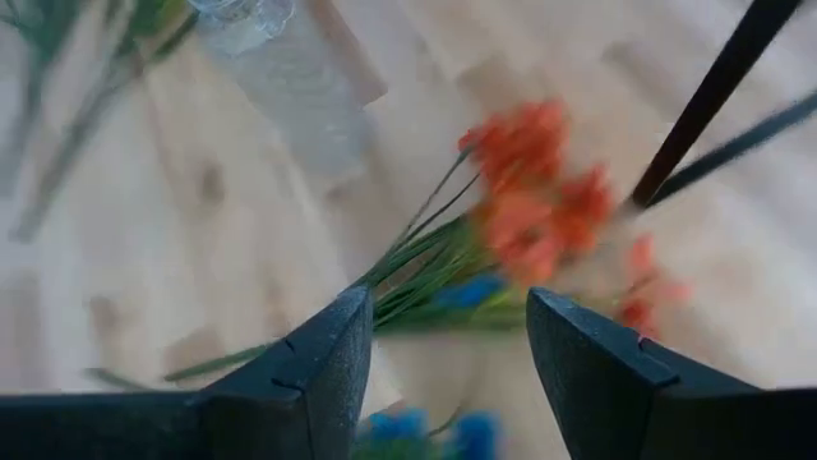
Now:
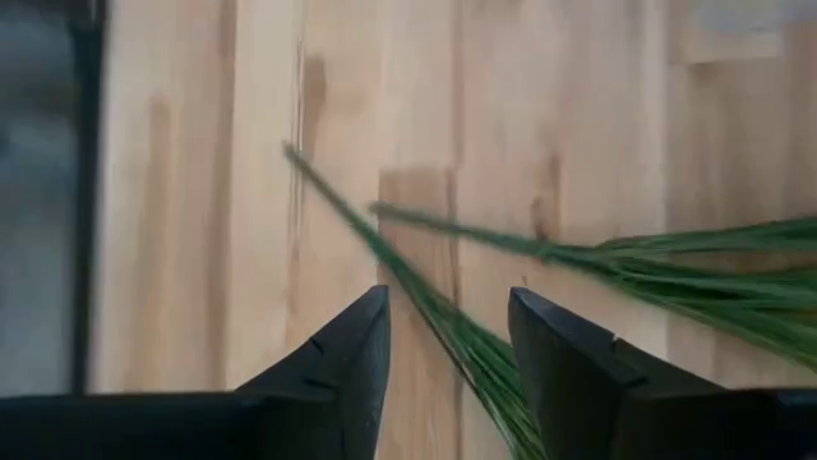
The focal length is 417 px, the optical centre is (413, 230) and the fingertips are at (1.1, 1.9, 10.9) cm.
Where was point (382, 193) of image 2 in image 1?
[169, 366]
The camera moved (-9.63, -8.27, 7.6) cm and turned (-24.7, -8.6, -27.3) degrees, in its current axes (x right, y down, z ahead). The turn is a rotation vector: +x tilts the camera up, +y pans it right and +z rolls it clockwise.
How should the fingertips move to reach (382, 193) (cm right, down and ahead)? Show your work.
Same point in image 1: (169, 366)
Lens distortion: small
Without the rotation = (169, 366) rotated by (24.7, 8.6, 27.3) degrees = (252, 80)
Shift in x = 252 − 382 = -130 px
Pixels from centre = 252 − 413 = -161 px
Depth = (focal length × move right − pixels from centre × move ahead) ÷ shift = (417 × (-9.63) − (-161) × 7.6) ÷ (-130) = (-4015.71 − (-1223.6)) ÷ (-130) = -2792.11 ÷ (-130) = 21.5 cm
Right of the camera = (x − centre x) × depth ÷ focal length = (382 − 413) × 21.5 ÷ 417 = -1.6 cm
Down from the camera = (y − centre y) × depth ÷ focal length = (193 − 230) × 21.5 ÷ 417 = -1.9 cm
From the fingertips = (right, down, depth) − fingertips = (-1.6, -1.9, 21.5) − (1.1, 1.9, 10.9) = (-2.7, -3.8, 10.6) cm
Between the fingers? no
